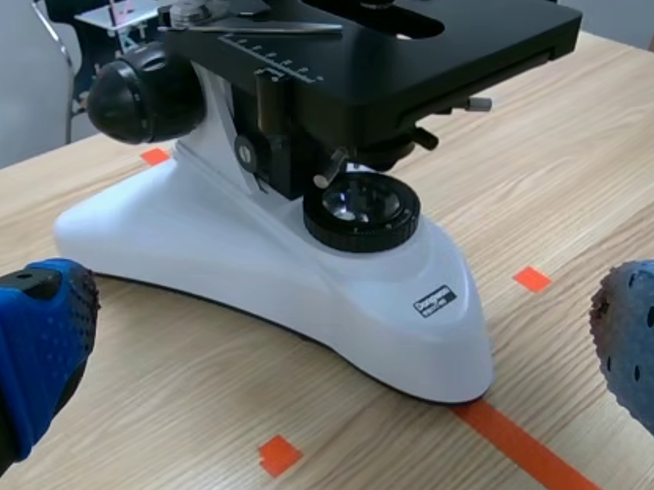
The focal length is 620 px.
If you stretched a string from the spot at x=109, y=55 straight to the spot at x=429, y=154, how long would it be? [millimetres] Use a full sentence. The distance from the spot at x=109, y=55 to the spot at x=429, y=154 is 922 millimeters.
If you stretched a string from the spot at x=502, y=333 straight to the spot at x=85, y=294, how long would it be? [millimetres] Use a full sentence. The distance from the spot at x=502, y=333 to the spot at x=85, y=294 is 317 millimeters.
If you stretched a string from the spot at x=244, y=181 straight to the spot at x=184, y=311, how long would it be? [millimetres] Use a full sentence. The distance from the spot at x=244, y=181 to the spot at x=184, y=311 is 96 millimeters.
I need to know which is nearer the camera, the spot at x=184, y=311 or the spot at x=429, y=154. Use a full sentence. Of the spot at x=184, y=311 and the spot at x=429, y=154, the one in front from the camera's view is the spot at x=184, y=311.
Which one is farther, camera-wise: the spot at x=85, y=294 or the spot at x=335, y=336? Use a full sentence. Comparing how far the spot at x=85, y=294 and the spot at x=335, y=336 are from the camera, the farther is the spot at x=335, y=336.
